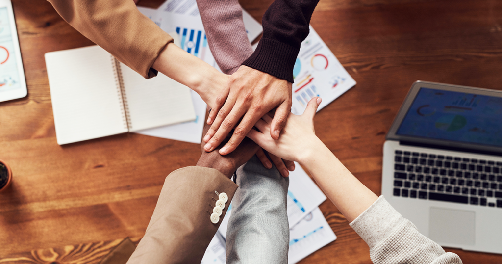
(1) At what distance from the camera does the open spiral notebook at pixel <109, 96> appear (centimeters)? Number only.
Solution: 79.7
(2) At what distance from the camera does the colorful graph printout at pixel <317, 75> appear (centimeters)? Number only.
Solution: 83.1
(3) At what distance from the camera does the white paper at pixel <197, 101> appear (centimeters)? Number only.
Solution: 81.7
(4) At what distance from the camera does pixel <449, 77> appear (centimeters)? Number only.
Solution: 82.8
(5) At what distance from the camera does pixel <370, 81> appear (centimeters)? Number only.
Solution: 82.9
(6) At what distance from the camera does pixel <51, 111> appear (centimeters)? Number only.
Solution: 79.5
